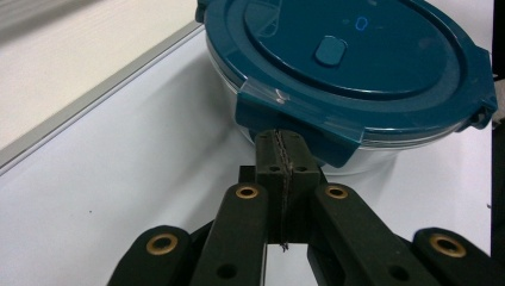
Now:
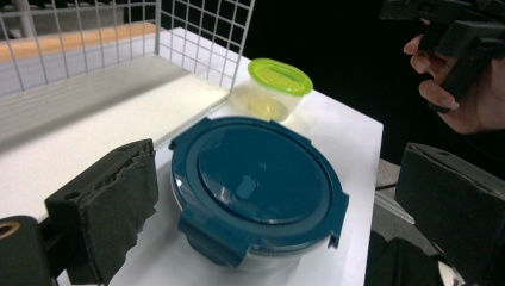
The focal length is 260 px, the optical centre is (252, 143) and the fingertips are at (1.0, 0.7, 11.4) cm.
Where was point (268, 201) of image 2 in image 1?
[370, 67]
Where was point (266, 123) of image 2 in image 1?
out of view
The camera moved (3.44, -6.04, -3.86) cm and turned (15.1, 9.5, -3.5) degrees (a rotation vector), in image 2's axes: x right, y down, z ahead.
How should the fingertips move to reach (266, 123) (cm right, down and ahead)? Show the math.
Same point in image 1: out of view, so can't triangulate
Estimated depth ≈ 27.0 cm
Right of the camera = (x - centre x) * depth / focal length = (266 - 252) * 27.0 / 260 = 1.5 cm
Down from the camera = (y - centre y) * depth / focal length = (123 - 143) * 27.0 / 260 = -2.1 cm
From the fingertips = (right, down, depth) - fingertips = (1.5, -2.1, 27.0) - (1.0, 0.7, 11.4) = (0.5, -2.8, 15.6) cm
Between the fingers? no
